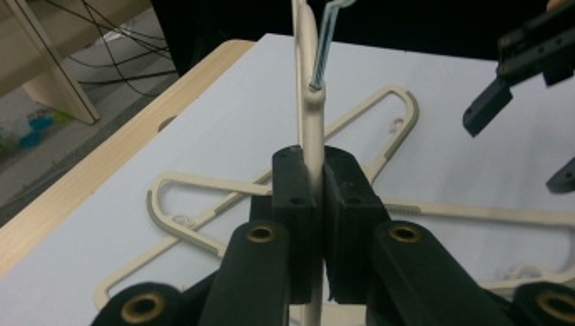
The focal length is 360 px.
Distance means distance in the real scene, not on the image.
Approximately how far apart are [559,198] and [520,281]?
100 mm

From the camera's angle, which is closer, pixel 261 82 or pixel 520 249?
pixel 520 249

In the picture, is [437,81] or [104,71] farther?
[104,71]

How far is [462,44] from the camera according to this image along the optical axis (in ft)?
2.881

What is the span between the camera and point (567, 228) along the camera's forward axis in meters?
0.312

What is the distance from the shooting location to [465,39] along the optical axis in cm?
86.8

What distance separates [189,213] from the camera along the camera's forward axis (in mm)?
385

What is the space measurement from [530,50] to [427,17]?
0.722 meters

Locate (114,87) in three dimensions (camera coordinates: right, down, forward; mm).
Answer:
(-865, -376, 1779)

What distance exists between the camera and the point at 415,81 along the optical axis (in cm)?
47.3

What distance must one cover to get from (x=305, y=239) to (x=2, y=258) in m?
0.466

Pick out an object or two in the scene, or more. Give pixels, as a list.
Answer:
- lifted hanger (310, 107)

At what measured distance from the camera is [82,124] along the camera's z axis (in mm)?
1619

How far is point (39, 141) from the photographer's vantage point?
5.201 ft

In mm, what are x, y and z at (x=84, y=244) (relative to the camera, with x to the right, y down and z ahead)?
(-213, 86, 378)

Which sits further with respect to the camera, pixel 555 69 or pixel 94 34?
pixel 94 34

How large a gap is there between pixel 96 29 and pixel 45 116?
0.521 meters

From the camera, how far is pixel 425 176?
1.216 ft
